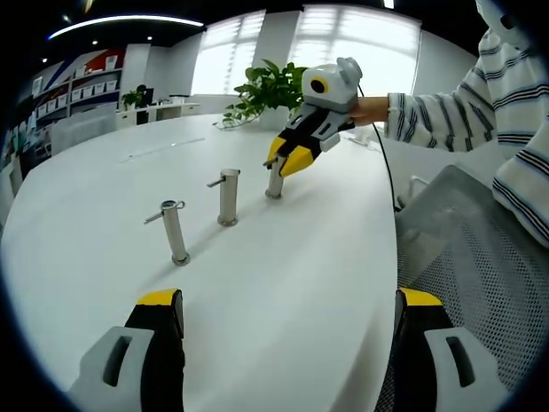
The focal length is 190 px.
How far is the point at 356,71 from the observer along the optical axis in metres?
0.19

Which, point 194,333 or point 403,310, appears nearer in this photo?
point 403,310

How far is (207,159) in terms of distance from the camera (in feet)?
1.31

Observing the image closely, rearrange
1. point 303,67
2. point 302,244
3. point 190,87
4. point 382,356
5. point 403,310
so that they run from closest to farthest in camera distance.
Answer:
point 403,310 < point 382,356 < point 302,244 < point 303,67 < point 190,87

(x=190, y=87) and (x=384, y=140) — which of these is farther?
(x=190, y=87)

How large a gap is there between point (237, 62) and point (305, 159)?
352.9cm

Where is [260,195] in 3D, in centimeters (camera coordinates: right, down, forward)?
(-2.2, -1.6, 29.4)

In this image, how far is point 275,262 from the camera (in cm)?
18.4

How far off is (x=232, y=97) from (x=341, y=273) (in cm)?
344.1

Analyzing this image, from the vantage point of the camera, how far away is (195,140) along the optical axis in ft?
1.73

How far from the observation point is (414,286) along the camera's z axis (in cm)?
18.3

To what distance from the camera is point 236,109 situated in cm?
76.7

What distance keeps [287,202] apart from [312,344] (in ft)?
0.69

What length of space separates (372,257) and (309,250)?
85mm

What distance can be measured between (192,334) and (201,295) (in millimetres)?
37

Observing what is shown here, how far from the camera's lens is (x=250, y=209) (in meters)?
0.26

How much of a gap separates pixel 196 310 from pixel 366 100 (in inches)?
13.78

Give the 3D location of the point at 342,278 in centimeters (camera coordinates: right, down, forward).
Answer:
(7.0, 7.5, 17.6)

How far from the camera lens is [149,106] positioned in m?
2.34

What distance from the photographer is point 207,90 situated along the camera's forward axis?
3155 millimetres

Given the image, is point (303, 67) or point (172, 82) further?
point (172, 82)

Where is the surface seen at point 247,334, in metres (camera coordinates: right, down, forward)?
(-0.021, 0.095, 0.116)

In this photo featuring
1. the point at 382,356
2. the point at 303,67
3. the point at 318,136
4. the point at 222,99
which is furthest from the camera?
the point at 222,99
